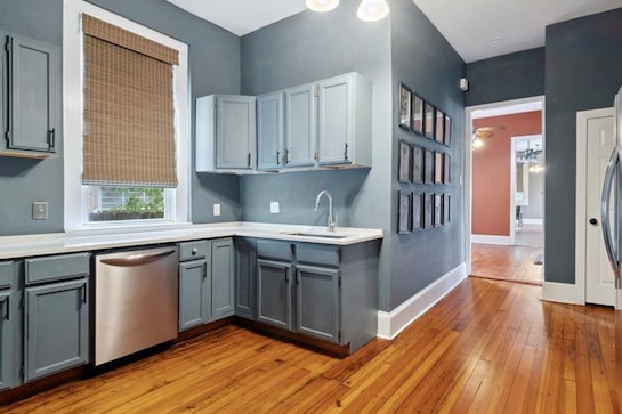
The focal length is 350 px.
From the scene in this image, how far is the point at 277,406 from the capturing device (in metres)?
1.98

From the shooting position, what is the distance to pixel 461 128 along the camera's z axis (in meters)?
4.91

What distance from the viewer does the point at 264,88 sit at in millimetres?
3813

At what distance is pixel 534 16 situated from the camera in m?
3.77

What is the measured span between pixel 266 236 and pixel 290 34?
2.11 m

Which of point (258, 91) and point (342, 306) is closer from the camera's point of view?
point (342, 306)

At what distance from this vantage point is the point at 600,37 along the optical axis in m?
3.75

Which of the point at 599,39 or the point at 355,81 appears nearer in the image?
the point at 355,81

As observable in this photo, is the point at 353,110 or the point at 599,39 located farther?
the point at 599,39

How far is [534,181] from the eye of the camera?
1532cm

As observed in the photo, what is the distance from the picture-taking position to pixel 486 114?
7654mm

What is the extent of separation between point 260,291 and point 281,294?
23 centimetres

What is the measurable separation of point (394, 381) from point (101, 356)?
1.90 meters

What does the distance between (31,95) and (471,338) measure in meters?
3.66

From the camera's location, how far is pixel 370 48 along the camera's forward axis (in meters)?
3.04

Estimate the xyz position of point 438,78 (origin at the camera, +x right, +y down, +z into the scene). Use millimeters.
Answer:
(1473, -1483, 4061)

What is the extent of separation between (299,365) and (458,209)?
332 centimetres

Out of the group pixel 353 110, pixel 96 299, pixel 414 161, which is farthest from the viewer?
pixel 414 161

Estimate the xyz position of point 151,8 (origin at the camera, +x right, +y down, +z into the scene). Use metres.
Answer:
(-1.45, -1.80, 3.22)

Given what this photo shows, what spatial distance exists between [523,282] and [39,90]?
18.1ft

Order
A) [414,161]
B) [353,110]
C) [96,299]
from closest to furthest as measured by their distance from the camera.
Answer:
[96,299] < [353,110] < [414,161]

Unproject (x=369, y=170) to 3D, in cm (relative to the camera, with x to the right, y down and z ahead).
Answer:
(50, -31, 303)

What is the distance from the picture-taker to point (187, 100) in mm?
3515
